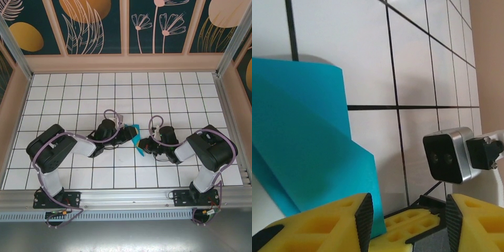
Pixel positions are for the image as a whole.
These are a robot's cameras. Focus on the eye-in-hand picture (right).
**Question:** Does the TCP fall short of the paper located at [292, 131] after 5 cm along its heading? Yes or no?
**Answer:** No

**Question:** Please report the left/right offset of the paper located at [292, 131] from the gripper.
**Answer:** Maybe 5.7 cm left.

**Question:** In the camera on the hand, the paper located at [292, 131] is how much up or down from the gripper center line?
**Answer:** Approximately 2.6 cm up.

